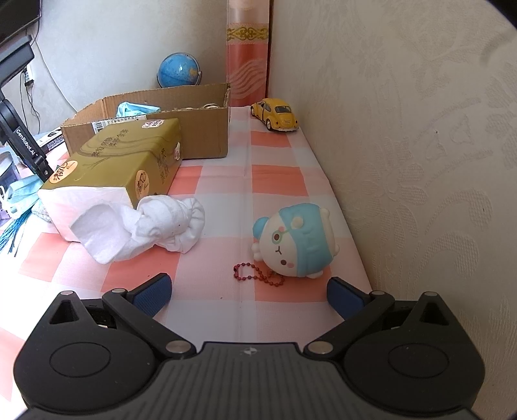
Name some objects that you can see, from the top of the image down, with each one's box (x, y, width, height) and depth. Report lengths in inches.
1. blue globe: [157, 53, 45, 35]; 34.2 in
2. brown cardboard box: [61, 83, 168, 76]; 9.3 in
3. yellow toy car: [250, 98, 49, 33]; 13.5 in
4. brown cardboard box: [38, 119, 145, 122]; 6.2 in
5. white cloth: [70, 195, 135, 69]; 4.9 in
6. blue and white toy: [252, 203, 87, 75]; 5.3 in

